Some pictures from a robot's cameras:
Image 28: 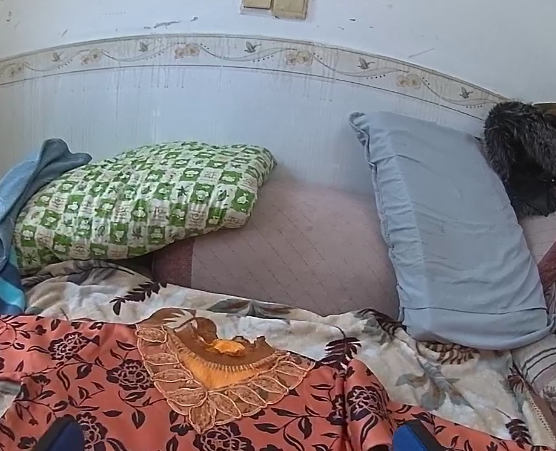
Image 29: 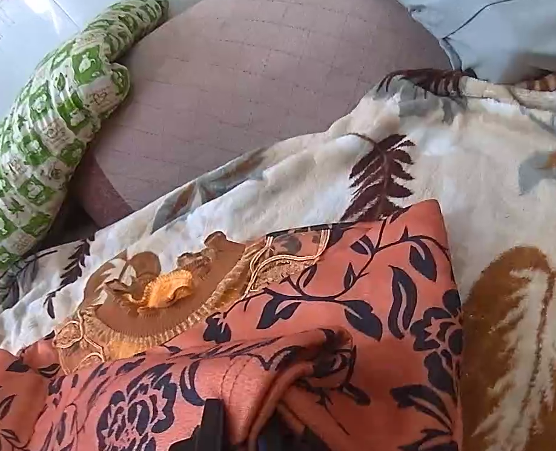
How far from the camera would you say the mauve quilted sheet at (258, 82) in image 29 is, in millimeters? About 407 millimetres
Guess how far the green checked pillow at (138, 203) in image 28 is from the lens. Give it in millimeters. About 677 millimetres
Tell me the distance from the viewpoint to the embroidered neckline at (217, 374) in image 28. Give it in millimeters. About 502 millimetres
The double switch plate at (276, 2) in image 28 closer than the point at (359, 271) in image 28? Nope
